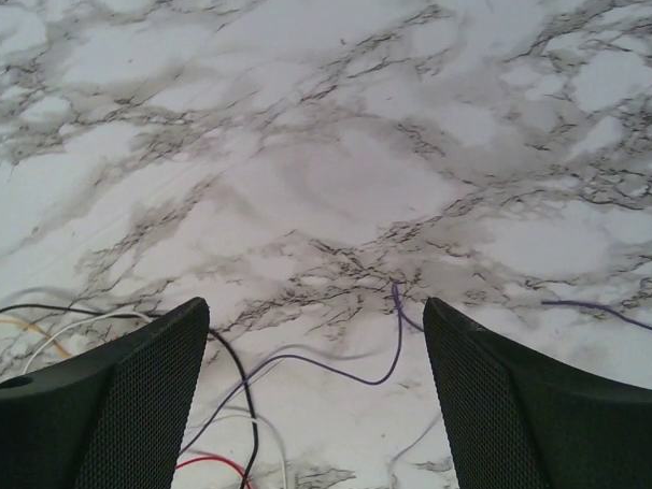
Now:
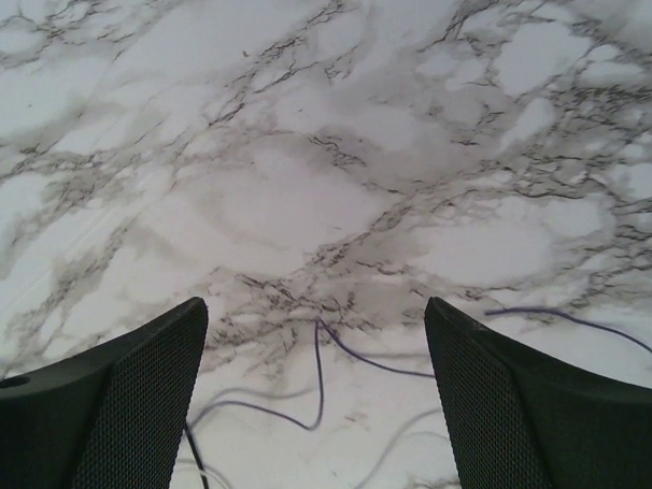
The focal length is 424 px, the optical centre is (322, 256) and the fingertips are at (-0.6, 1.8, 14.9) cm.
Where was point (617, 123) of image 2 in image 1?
out of view
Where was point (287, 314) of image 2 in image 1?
[355, 281]
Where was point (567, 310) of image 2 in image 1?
[618, 308]
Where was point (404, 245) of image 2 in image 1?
[472, 232]
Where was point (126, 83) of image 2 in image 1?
[226, 52]
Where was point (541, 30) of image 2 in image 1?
[618, 58]
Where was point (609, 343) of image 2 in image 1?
out of view
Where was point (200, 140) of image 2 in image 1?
[291, 113]
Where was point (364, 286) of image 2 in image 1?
[431, 264]
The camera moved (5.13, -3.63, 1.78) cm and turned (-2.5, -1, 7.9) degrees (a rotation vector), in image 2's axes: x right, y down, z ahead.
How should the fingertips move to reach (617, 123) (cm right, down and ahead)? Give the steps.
Same point in image 1: out of view, so can't triangulate
Depth ≈ 25.0 cm
Right of the camera ≈ 17.6 cm
Down from the camera ≈ -8.0 cm
From the fingertips = (right, down, depth) - fingertips = (17.6, -8.0, 25.0) - (-0.6, 1.8, 14.9) = (18.2, -9.8, 10.1) cm
Between the fingers? no
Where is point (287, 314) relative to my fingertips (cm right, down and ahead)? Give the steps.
Same point in image 1: (355, 281)
Lens distortion: small
With the camera's turn undone = (355, 281) rotated by (2.5, 1, -7.9) degrees = (364, 257)
Disparity in x = 364 - 287 = 77 px
Pixels from centre = 364 - 322 = 42 px
Depth = (focal length × move right - pixels from centre × move ahead) / disparity = (424 × 5.13 - 42 × 1.78) / 77 = (2175.12 - 74.76) / 77 = 2100.36 / 77 = 27.3 cm
Right of the camera = (x - centre x) × depth / focal length = (287 - 322) × 27.3 / 424 = -2.3 cm
Down from the camera = (y - centre y) × depth / focal length = (314 - 256) × 27.3 / 424 = 3.7 cm
From the fingertips = (right, down, depth) - fingertips = (-2.3, 3.7, 27.3) - (-0.6, 1.8, 14.9) = (-1.7, 1.9, 12.4) cm
Between the fingers? no
